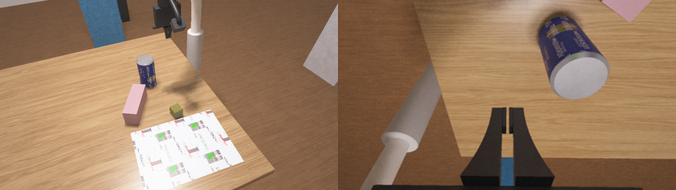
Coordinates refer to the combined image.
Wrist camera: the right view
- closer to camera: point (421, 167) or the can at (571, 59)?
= can at (571, 59)
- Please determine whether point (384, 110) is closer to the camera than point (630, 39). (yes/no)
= no
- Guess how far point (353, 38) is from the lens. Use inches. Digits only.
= 48.5
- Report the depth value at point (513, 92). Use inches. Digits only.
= 14.8
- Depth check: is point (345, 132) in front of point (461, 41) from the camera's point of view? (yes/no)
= no
